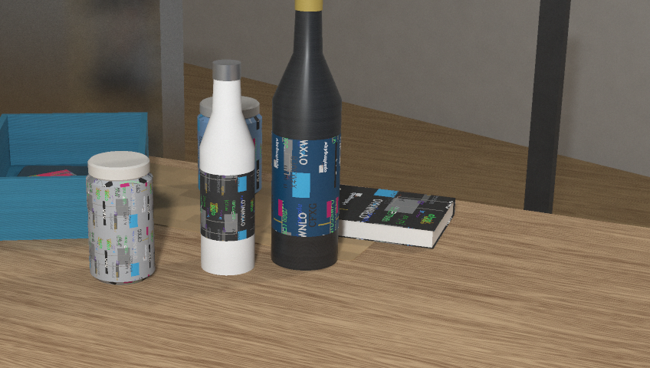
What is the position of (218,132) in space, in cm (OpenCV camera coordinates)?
(-11.3, -5.5, 121.3)

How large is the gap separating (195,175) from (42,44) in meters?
1.520

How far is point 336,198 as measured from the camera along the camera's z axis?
126.6 centimetres

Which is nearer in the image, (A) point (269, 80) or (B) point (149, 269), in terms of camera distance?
(B) point (149, 269)

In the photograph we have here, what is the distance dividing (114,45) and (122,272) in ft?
5.763

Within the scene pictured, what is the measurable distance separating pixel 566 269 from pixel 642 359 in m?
0.224

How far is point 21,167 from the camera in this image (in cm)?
159.6

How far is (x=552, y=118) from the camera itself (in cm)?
296.0

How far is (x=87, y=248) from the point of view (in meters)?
1.320

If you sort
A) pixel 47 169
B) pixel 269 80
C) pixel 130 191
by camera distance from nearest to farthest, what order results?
1. pixel 130 191
2. pixel 47 169
3. pixel 269 80

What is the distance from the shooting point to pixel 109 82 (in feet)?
9.573

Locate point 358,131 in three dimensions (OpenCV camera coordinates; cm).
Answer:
(14.8, -23.3, 507.4)

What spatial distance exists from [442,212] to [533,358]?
1.130ft

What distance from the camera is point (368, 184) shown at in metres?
4.355

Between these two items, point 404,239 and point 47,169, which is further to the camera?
point 47,169

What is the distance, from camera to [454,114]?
5.132 m

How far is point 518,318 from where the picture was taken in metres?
1.163

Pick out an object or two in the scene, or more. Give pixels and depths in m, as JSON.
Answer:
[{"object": "book", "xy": [393, 216], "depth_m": 1.376}, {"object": "bottle", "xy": [227, 179], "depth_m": 1.219}]
